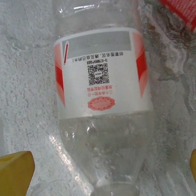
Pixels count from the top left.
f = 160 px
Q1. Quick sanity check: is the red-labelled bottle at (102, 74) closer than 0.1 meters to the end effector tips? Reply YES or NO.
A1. YES

